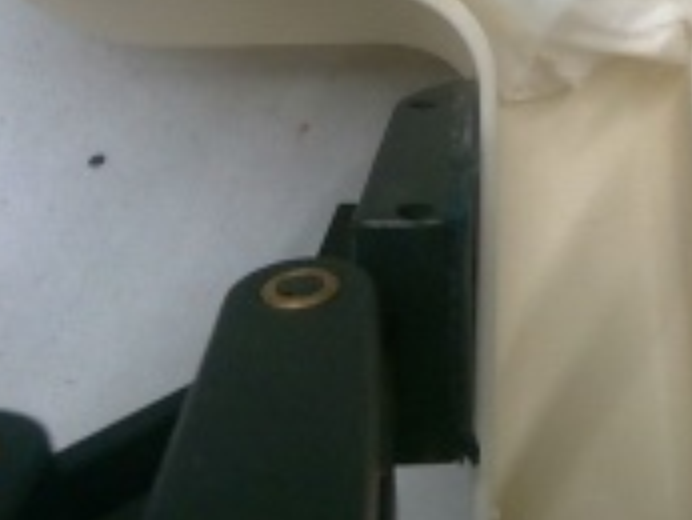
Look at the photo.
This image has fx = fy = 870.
**Is point column 394, row 314 less than 10 cm from the camera? Reply YES or NO.**
YES

**Could you figure out which of point column 10, row 218 and point column 670, row 178 is farther away? Answer in a sentence.**
Point column 10, row 218 is the farther one.

**Range to point column 66, row 358? Tell me briefly.**
Somewhere near 13.2 cm.

**Is point column 554, row 386 in excess of 6 cm from the lens? Reply YES or NO.**
YES

**What's the z-distance of point column 170, row 178 from the camera? Answer in a sentence.**
Point column 170, row 178 sits about 13.2 cm away.

